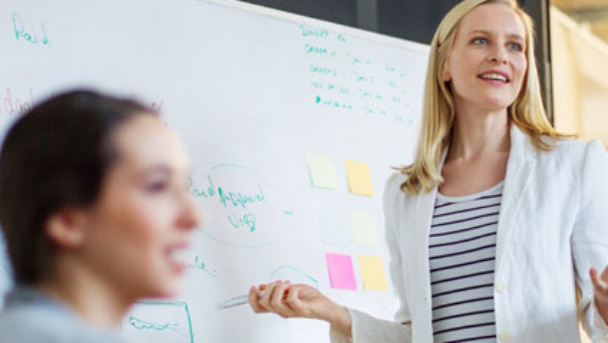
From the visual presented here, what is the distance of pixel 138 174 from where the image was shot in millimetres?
1140

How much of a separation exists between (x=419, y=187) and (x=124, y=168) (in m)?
1.58

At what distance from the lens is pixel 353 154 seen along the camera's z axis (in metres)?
3.45

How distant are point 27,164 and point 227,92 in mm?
2123

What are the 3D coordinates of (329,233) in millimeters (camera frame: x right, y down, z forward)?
(61, 149, 3323)

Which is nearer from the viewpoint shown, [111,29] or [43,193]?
[43,193]

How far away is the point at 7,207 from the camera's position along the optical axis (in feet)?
3.70

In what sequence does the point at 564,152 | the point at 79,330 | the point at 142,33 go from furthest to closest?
the point at 142,33 → the point at 564,152 → the point at 79,330

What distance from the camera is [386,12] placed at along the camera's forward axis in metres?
3.95

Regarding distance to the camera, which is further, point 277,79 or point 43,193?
point 277,79

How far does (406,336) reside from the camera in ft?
8.73

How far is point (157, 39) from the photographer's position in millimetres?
3132

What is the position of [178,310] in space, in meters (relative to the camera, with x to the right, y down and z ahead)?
(-0.27, 0.30, 3.02)

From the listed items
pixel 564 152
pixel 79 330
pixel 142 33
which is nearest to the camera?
pixel 79 330

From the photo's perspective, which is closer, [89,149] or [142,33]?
[89,149]

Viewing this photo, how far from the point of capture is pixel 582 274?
2557 millimetres

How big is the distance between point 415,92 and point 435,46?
0.81 meters

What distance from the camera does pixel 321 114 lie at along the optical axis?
3.40 m

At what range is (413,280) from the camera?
2.58 metres

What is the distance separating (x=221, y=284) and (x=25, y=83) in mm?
617

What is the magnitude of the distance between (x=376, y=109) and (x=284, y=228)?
48 cm

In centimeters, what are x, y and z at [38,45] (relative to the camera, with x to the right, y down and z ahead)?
(-55, -26, 292)

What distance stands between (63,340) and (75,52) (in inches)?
80.5
